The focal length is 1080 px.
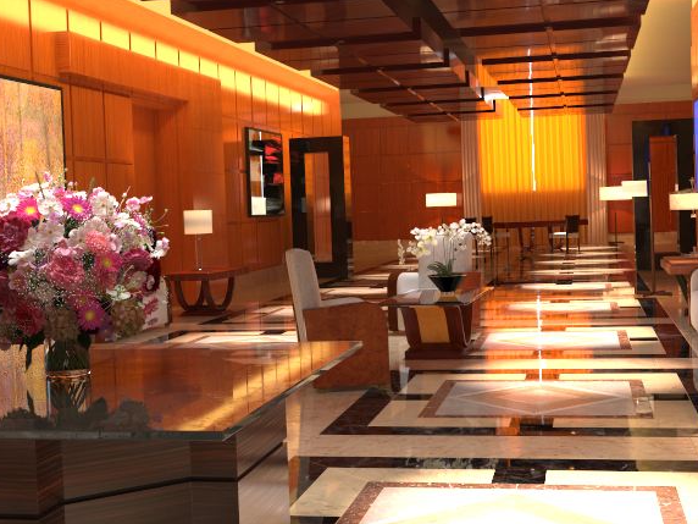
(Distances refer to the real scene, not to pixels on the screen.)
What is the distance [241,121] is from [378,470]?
12544 millimetres

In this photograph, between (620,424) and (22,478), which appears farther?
(620,424)

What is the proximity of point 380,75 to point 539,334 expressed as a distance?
7.74 m

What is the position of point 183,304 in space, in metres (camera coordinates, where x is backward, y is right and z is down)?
(-13.00, -1.98, 0.51)

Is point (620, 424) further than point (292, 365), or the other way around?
point (620, 424)

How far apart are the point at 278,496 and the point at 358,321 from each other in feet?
12.6

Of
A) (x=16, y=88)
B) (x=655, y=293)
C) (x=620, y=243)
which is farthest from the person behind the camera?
(x=620, y=243)

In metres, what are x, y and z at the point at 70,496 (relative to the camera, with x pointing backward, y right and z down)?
(-2.92, -0.74, 0.63)

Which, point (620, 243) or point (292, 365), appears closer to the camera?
point (292, 365)

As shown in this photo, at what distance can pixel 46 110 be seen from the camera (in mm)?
10766

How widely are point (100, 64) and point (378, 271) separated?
9518mm

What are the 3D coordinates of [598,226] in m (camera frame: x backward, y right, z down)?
(-29.26, 6.77, -0.96)

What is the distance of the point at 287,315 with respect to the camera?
1269 centimetres

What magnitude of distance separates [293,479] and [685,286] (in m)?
6.37

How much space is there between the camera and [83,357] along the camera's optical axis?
3.44 m

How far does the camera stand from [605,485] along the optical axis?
186 inches

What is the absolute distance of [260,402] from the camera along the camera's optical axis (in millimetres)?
2852

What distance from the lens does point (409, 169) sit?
30418 millimetres

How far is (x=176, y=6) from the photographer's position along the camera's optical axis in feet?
36.0

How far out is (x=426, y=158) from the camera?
99.4 ft

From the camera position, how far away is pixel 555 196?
29.5 meters

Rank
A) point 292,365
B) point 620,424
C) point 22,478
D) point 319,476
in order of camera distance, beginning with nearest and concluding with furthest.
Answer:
1. point 22,478
2. point 292,365
3. point 319,476
4. point 620,424

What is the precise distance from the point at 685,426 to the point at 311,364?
307 centimetres
